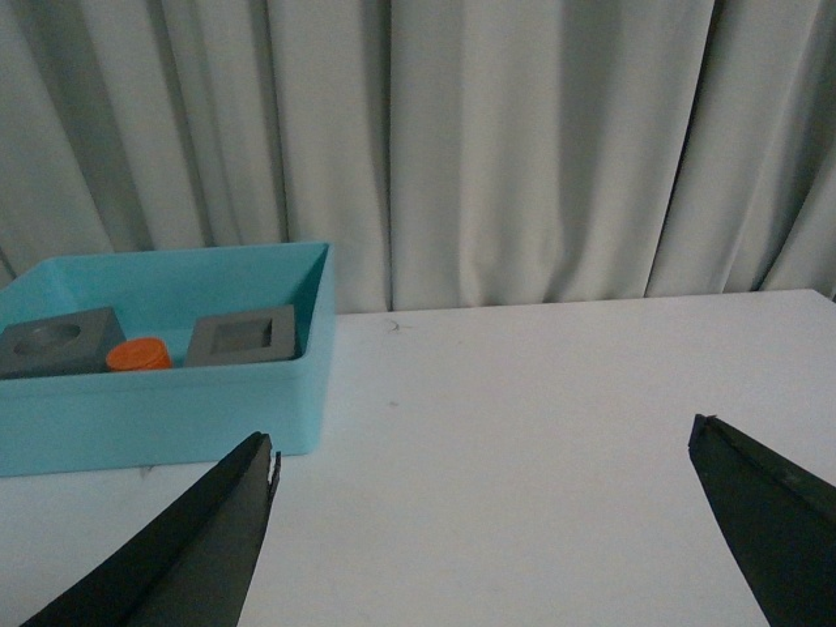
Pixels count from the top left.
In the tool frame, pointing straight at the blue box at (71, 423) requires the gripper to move down.
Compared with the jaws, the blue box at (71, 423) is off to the left.
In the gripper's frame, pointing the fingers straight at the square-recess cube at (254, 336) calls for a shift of 16 cm left and 18 cm down.
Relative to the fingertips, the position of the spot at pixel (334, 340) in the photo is higher.
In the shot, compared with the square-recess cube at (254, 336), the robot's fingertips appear lower.
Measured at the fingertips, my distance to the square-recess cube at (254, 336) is 39 cm.
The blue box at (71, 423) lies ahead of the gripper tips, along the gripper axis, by 23 cm.
